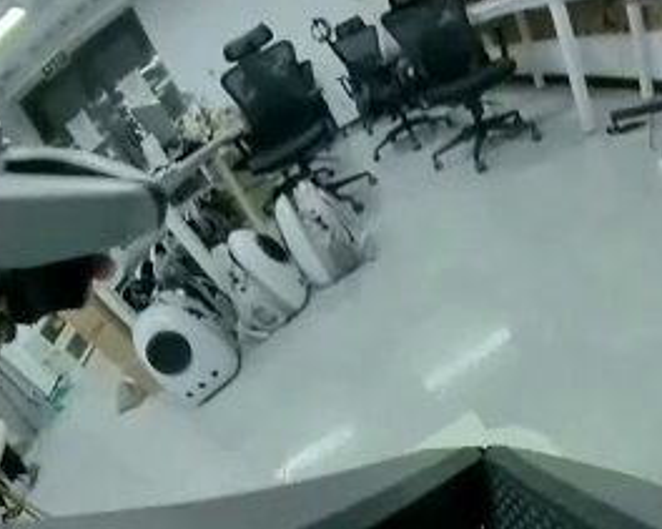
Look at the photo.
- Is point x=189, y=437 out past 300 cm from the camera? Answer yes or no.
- no
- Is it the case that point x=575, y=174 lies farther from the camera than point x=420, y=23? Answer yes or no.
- no
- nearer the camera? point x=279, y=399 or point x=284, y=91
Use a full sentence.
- Comparing point x=279, y=399 and point x=284, y=91, the smaller distance from the camera belongs to point x=279, y=399.
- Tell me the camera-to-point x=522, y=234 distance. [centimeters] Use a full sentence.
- Seen from the camera, point x=522, y=234 lies at a depth of 125 cm.
